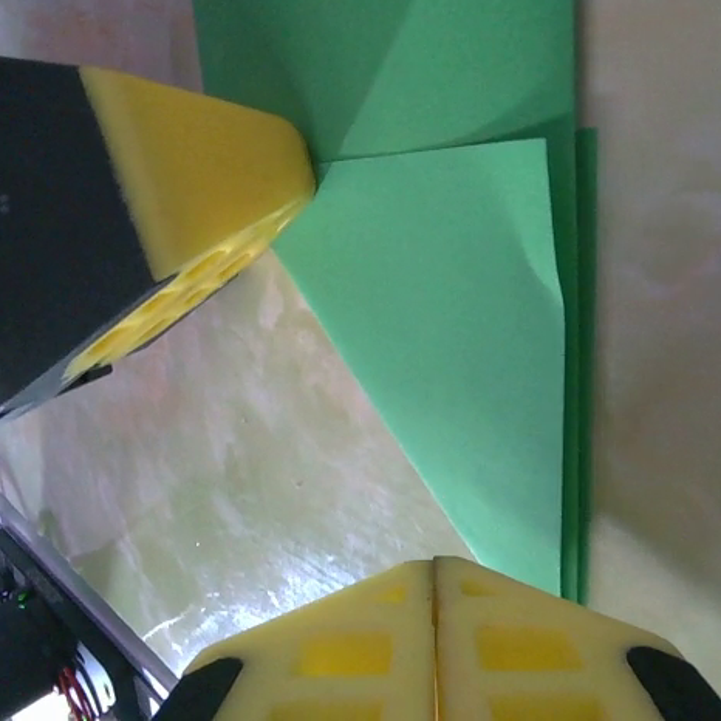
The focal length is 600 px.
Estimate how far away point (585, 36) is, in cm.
8.5
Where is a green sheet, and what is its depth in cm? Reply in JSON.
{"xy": [403, 64], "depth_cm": 10.6}
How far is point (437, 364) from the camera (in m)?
0.118
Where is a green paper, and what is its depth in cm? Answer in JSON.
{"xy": [420, 256], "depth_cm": 11.4}
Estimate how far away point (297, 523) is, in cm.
16.7
